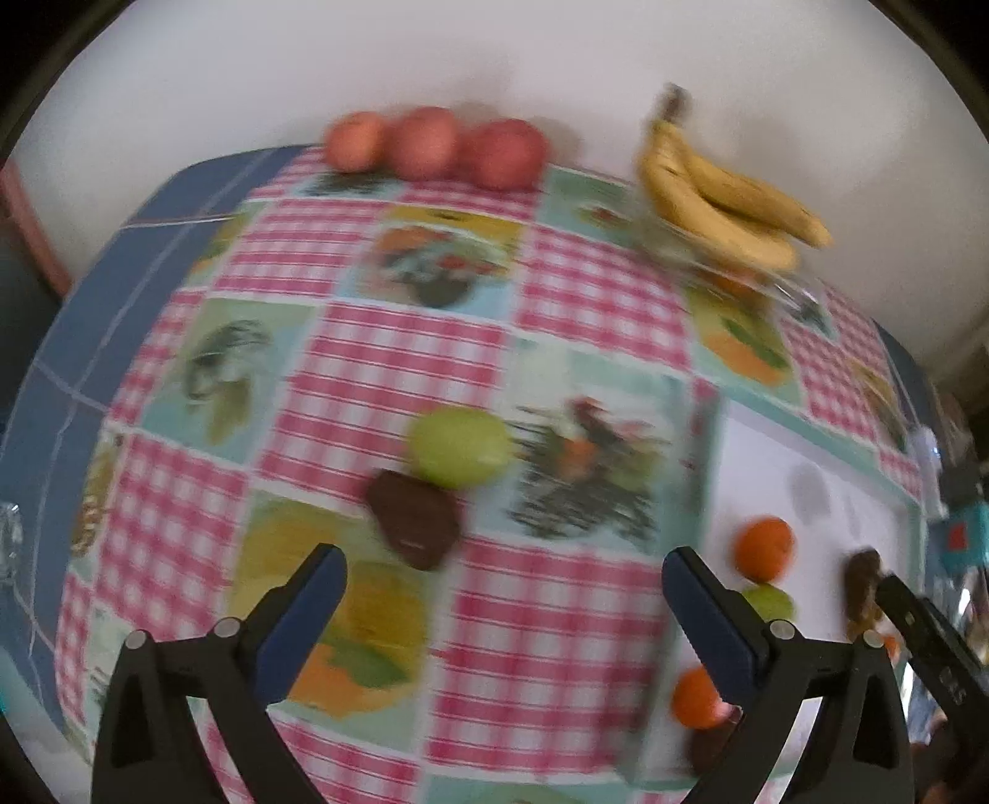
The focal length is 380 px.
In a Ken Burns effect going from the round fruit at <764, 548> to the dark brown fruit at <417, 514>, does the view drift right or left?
left
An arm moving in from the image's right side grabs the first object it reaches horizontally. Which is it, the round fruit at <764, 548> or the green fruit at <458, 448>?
the round fruit
